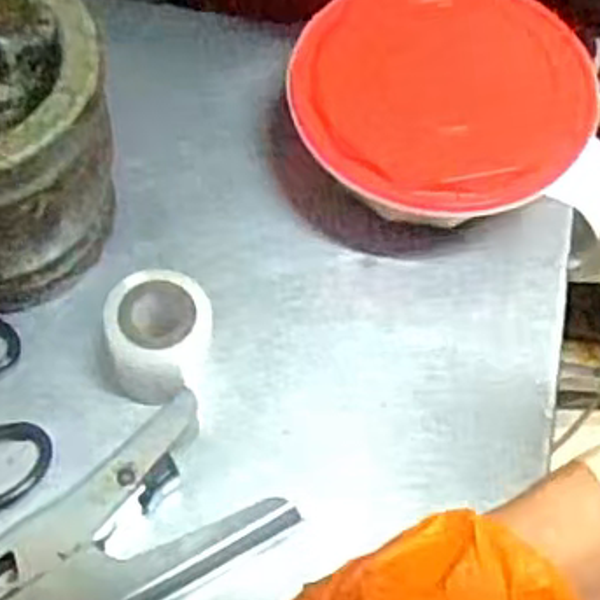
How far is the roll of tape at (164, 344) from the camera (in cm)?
56.1
